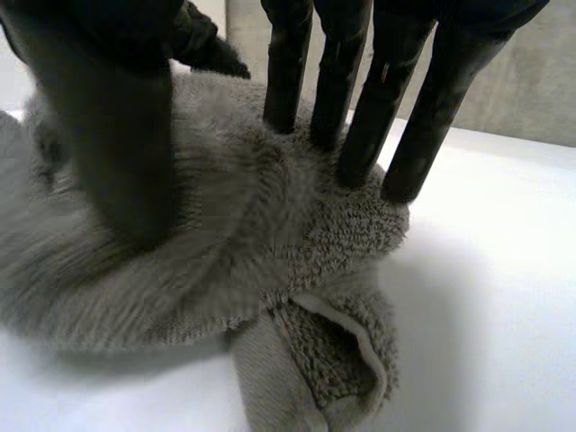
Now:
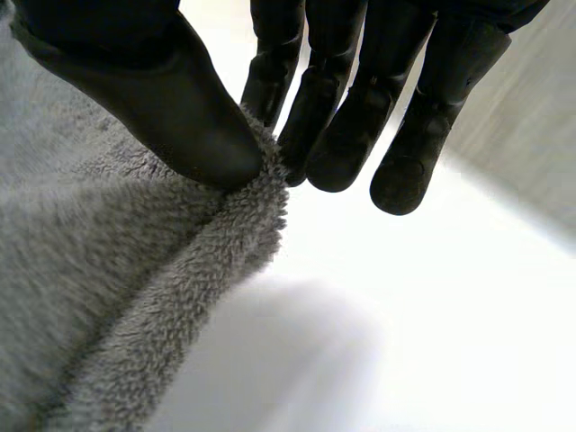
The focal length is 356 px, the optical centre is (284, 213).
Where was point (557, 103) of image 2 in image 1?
out of view
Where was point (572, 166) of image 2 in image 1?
out of view
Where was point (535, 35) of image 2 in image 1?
out of view
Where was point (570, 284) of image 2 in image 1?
out of view
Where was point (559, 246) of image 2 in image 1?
out of view
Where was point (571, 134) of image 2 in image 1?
out of view
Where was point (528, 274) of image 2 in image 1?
out of view
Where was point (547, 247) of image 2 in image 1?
out of view
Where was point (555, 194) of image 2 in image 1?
out of view
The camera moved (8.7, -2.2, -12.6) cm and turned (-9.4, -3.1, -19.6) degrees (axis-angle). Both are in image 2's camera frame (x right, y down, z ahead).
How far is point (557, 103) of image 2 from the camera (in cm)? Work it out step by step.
Match in image 1: out of view, so can't triangulate
Estimated depth ≈ 50.6 cm
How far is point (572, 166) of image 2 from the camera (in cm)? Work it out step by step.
Match in image 1: out of view, so can't triangulate
Estimated depth ≈ 50.6 cm
